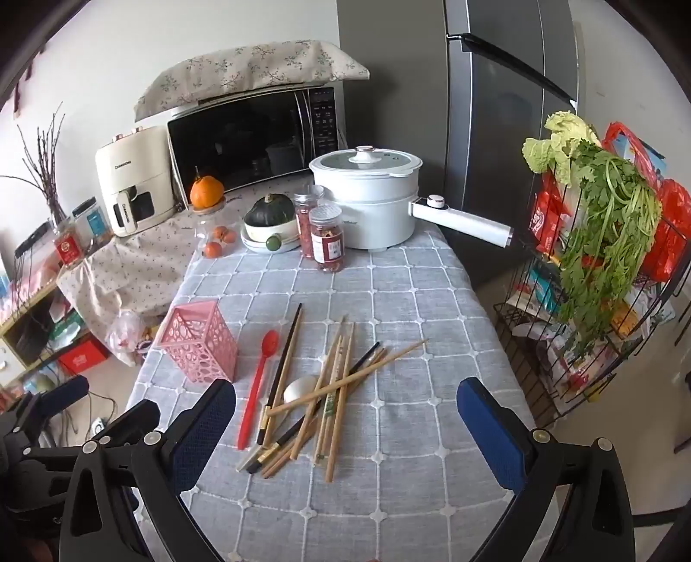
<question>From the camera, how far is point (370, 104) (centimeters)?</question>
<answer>approx. 70.0cm</answer>
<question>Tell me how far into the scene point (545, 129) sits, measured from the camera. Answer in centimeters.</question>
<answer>approx. 56.7cm</answer>
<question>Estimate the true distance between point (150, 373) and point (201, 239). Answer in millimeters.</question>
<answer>approx. 340mm</answer>
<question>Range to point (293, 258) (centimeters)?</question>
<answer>approx. 55.0cm</answer>
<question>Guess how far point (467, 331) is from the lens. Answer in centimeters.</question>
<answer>approx. 37.9cm</answer>
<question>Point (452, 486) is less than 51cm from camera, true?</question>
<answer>yep</answer>
